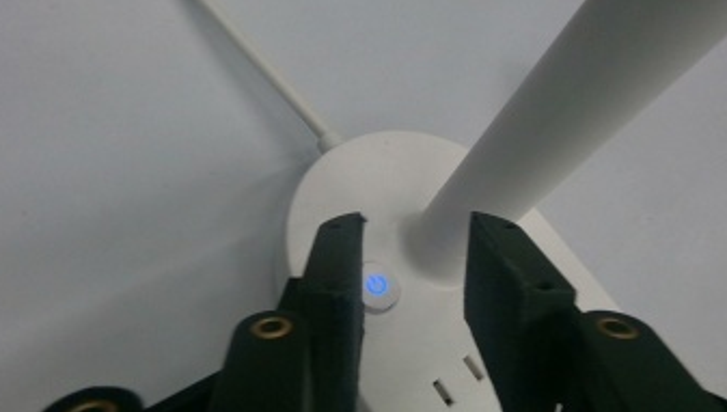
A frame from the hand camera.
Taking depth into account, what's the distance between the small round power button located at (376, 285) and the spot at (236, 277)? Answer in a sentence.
That's roughly 5.3 centimetres.
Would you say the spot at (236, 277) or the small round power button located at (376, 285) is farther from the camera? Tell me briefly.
Farther: the spot at (236, 277)
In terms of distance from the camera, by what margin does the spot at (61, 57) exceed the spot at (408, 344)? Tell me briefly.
Around 5.3 centimetres deeper.
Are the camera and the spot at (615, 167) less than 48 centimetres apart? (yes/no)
Yes
